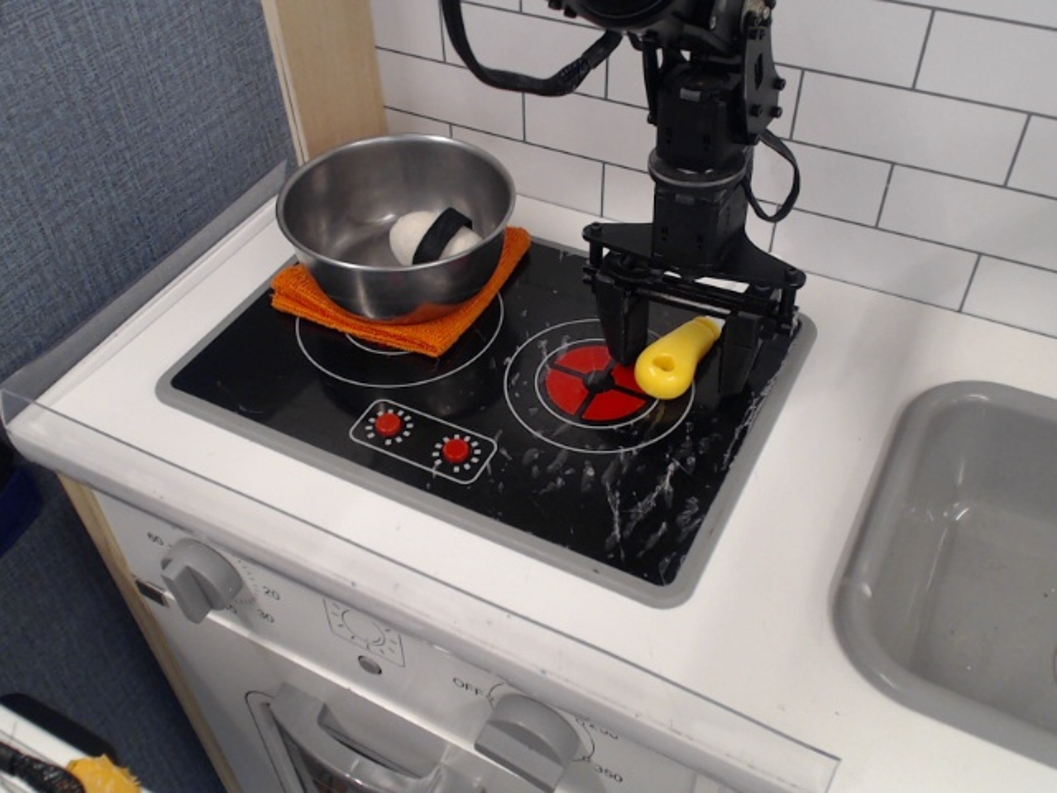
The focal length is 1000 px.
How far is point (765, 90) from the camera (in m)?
0.399
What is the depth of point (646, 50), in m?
0.391
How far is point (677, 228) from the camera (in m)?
0.431
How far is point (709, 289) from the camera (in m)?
0.456
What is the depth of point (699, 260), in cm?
43.5
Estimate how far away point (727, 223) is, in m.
0.437
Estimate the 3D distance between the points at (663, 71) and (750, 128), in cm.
4.4
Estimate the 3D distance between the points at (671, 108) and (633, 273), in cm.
9.1
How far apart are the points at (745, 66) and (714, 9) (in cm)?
3.5
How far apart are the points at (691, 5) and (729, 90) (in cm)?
5.7
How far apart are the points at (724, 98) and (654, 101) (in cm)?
3.5
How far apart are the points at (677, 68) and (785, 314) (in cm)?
11.5
